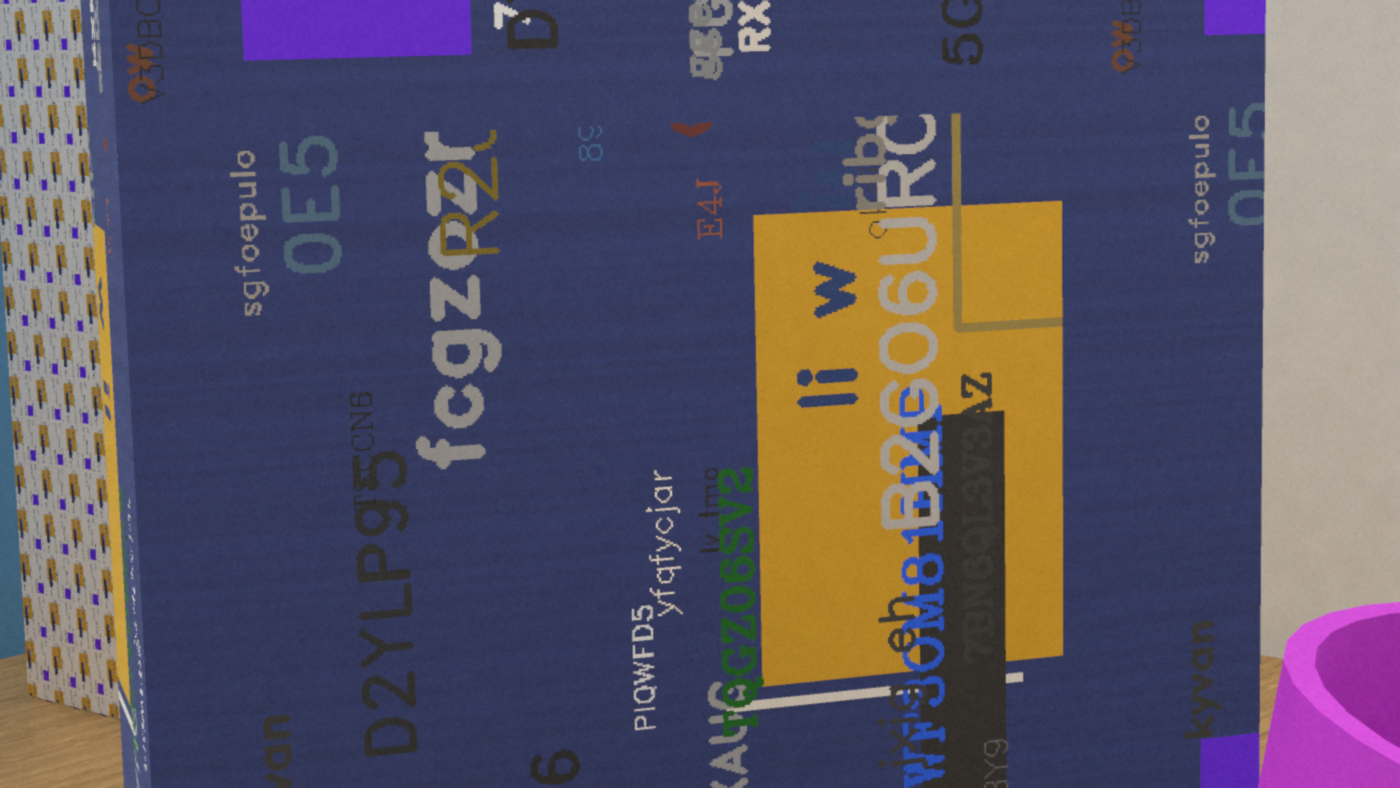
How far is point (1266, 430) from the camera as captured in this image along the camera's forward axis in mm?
3637

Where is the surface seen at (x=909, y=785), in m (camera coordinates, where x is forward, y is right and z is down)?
(0.501, 0.040, 0.075)

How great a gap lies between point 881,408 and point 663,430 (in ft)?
0.140

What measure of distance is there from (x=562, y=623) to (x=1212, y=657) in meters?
0.133

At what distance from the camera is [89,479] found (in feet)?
11.311

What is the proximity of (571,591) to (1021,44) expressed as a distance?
131 millimetres

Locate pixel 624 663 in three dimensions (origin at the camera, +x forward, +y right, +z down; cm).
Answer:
(48.0, -1.4, 4.9)

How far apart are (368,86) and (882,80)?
3.74 inches

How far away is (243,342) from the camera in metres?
0.451

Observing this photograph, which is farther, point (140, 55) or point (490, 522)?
point (490, 522)

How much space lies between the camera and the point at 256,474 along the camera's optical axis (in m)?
0.454

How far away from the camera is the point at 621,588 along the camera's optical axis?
0.477 meters

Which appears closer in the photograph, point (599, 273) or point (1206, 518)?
point (599, 273)

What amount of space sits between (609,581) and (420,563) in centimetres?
3.5

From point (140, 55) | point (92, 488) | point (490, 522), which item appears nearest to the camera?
point (140, 55)

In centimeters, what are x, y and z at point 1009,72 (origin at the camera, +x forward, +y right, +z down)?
(48.8, 5.8, -6.0)

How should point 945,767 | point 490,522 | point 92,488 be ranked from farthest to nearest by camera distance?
point 92,488
point 945,767
point 490,522

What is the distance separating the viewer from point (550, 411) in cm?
46.9

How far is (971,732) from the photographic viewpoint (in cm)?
50.3

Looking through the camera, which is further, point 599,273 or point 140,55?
point 599,273

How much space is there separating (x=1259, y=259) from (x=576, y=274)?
0.137 m

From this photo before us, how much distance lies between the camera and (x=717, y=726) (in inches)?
19.17

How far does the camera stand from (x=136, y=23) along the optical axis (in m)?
0.438
